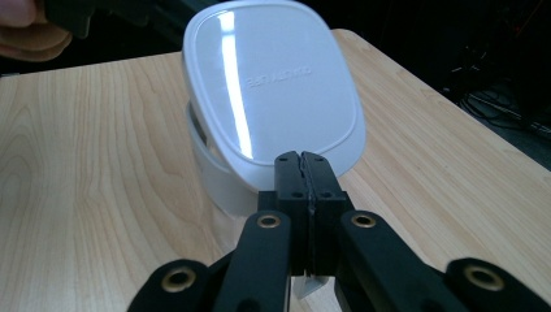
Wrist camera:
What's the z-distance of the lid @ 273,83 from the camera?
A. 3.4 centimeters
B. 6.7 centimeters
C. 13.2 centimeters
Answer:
C
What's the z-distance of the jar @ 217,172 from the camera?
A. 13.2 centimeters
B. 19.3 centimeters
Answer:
A
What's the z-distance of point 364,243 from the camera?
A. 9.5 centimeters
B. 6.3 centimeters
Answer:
B
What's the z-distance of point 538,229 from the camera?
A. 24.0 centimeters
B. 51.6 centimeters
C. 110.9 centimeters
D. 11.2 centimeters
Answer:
A
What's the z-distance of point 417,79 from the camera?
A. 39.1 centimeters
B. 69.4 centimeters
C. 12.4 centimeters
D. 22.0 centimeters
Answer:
A
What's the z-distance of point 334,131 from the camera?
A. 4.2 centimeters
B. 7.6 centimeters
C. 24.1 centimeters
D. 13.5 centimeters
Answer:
D
